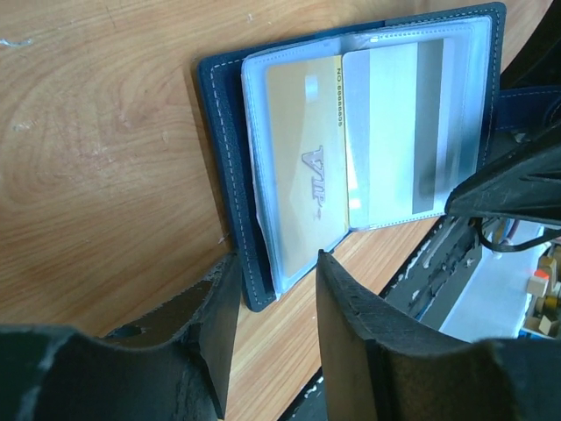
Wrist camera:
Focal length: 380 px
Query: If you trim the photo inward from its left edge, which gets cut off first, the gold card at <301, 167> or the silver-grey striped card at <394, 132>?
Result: The gold card
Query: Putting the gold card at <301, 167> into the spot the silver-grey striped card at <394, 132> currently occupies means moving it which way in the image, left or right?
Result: Right
